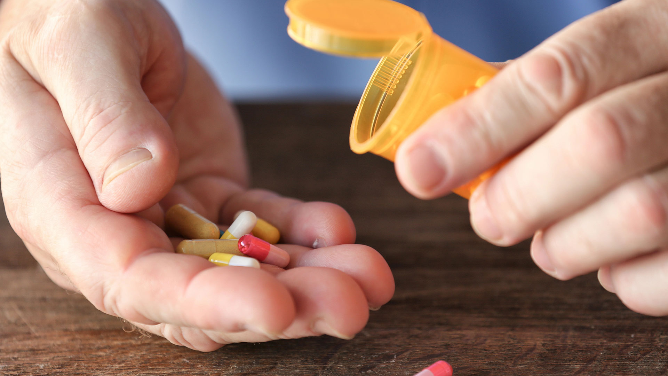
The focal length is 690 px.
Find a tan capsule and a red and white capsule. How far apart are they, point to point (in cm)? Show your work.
Tan capsule: at (209, 247), depth ~ 22.2 cm
Red and white capsule: at (263, 251), depth ~ 21.8 cm
Difference across the image ~ 1.8 cm
Depth difference = 22.2 - 21.8 = 0.4 cm
Distance = sqrt(difference across the image**2 + depth difference**2) = sqrt(1.8**2 + 0.4**2) = 1.8 cm
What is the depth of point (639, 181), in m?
0.18
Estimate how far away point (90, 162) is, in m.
0.21
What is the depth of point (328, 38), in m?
0.18
